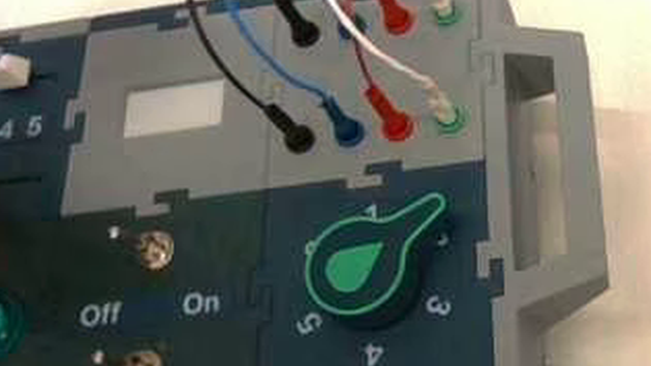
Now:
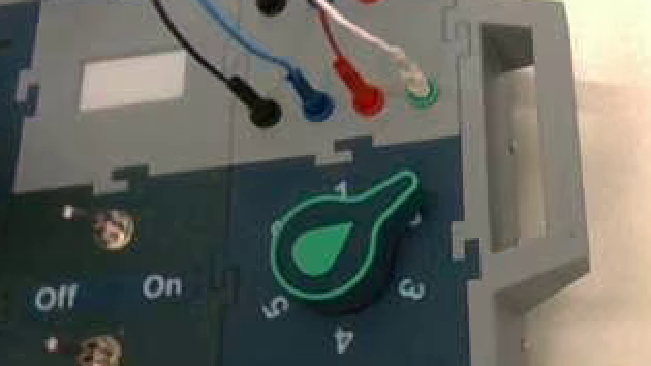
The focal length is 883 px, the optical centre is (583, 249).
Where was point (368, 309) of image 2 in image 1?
[397, 325]
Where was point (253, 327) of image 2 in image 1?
[287, 342]
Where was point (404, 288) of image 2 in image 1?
[431, 305]
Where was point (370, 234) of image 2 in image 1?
[400, 253]
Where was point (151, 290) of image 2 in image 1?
[191, 307]
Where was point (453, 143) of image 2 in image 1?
[478, 167]
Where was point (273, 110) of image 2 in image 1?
[307, 136]
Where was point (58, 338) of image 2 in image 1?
[104, 352]
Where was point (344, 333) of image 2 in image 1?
[374, 349]
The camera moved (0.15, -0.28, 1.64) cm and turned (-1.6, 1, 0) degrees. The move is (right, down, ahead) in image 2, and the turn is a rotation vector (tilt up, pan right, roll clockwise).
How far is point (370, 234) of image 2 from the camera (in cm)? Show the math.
Match in image 1: (400, 253)
Lens distortion: small
Corrected for the turn = (400, 253) rotated by (1.6, -1, 0) degrees = (384, 228)
Disparity in x = 384 - 370 = 14 px
Pixels from centre = 384 - 583 = -199 px
Depth = (focal length * move right - pixels from centre * move ahead) / disparity = (883 * 0.15 - (-199) * 1.64) / 14 = (132.45 - (-326.36)) / 14 = 458.81 / 14 = 32.8 cm
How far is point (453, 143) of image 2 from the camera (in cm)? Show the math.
Match in image 1: (478, 167)
Lens distortion: small
Corrected for the turn = (478, 167) rotated by (1.6, -1, 0) degrees = (462, 142)
Disparity in x = 462 - 453 = 9 px, too small to triangulate
Estimated depth ≈ 36.0 cm
